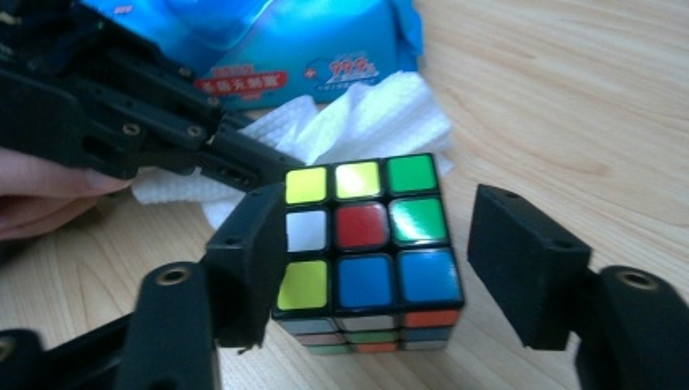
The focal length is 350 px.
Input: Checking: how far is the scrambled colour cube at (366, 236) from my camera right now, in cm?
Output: Close to 9.3 centimetres.
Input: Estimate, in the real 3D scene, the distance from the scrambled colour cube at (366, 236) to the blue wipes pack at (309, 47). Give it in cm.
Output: Approximately 13.8 centimetres.
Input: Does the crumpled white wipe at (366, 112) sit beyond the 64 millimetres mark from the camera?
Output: Yes.
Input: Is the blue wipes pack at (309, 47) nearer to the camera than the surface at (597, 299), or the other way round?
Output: The surface at (597, 299), I think.
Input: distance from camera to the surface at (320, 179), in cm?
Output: 11.0 centimetres from the camera.
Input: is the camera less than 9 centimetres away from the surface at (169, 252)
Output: No.
